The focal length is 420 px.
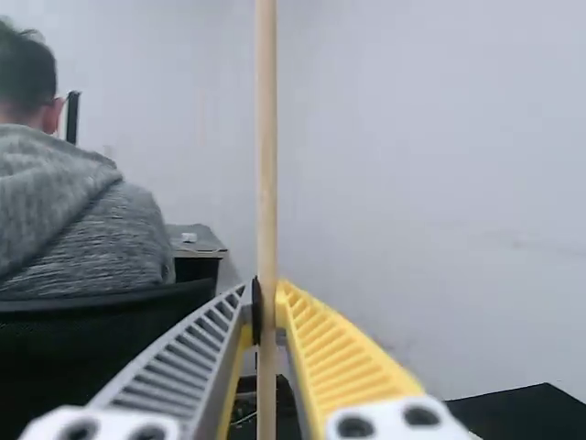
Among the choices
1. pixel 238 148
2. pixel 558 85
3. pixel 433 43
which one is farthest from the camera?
pixel 238 148

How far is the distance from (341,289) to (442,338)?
401 mm

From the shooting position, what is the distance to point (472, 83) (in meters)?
0.906

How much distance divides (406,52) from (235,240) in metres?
1.030

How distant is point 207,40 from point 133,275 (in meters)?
1.401

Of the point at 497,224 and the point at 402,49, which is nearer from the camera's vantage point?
the point at 497,224

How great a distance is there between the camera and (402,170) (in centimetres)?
108.3

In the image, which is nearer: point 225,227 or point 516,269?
point 516,269

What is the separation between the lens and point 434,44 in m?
1.006

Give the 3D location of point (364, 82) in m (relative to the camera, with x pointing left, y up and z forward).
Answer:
(-0.243, 0.395, 1.236)

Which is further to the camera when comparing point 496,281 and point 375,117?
point 375,117

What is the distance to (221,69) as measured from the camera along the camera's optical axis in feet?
5.810

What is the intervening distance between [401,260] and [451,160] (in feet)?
0.941

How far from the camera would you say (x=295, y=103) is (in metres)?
1.604

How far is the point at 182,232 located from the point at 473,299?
1239 millimetres

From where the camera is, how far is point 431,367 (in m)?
0.981

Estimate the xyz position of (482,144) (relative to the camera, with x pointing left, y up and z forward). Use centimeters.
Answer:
(-41.9, 14.8, 87.4)

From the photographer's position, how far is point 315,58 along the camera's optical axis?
1.492m

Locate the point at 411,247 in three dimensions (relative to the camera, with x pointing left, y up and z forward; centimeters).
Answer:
(-32.3, -8.0, 104.6)

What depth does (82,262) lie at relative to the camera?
1.833 feet

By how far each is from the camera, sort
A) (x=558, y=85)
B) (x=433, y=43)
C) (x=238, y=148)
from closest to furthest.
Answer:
(x=558, y=85), (x=433, y=43), (x=238, y=148)

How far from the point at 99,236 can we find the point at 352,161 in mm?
854

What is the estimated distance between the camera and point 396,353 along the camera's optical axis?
108.8 centimetres
